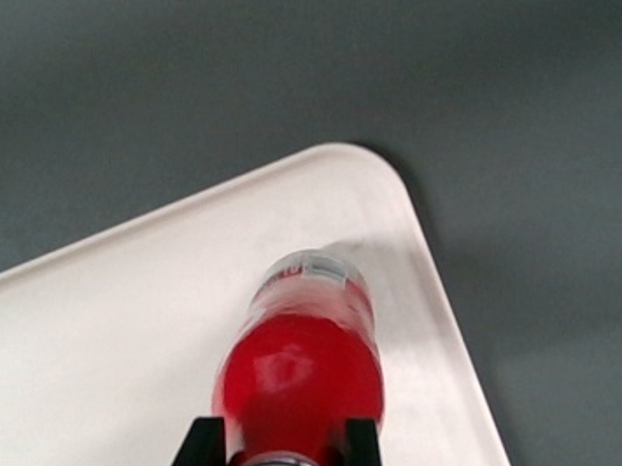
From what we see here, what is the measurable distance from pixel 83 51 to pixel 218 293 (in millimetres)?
135

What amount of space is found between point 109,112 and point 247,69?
0.072 meters

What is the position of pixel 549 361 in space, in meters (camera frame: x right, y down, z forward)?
(0.112, 0.060, 0.315)

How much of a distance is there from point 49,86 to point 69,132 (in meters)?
0.024

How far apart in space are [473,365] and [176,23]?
8.47 inches

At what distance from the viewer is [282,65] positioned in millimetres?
316

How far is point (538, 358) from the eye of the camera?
316mm

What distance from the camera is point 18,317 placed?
34.5 cm

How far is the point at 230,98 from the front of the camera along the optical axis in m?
0.320

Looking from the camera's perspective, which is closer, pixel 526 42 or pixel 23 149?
pixel 526 42

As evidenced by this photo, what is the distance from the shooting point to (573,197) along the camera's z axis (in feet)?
1.004

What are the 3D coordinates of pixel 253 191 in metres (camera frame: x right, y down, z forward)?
(-0.028, -0.020, 0.324)

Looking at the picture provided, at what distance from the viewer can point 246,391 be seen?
172 mm

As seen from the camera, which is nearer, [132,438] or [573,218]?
[573,218]

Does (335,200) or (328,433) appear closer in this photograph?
(328,433)

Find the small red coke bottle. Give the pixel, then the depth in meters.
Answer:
[295,374], 0.174 meters

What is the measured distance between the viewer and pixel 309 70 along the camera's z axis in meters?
0.315

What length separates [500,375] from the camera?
319mm
